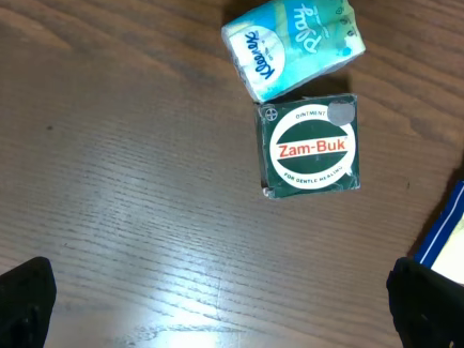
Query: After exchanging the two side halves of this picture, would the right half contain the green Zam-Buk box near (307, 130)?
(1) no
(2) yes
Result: 1
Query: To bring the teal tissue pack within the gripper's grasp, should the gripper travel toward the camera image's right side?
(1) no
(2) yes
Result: 2
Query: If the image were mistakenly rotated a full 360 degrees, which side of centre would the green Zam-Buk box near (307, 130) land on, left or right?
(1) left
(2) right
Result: 2
